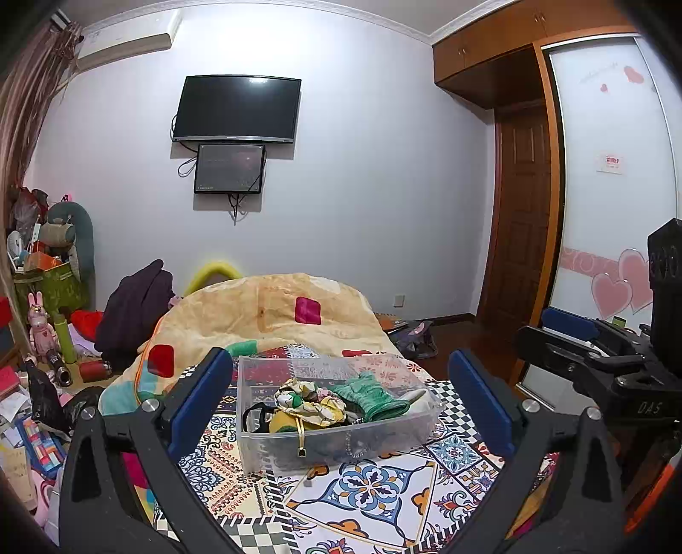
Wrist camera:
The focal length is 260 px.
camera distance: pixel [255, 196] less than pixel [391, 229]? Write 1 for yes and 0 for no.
1
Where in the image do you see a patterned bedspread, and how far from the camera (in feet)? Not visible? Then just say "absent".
[366, 489], 0.7 ft
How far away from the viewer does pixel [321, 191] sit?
The depth of pixel [321, 191] is 5.2 ft.
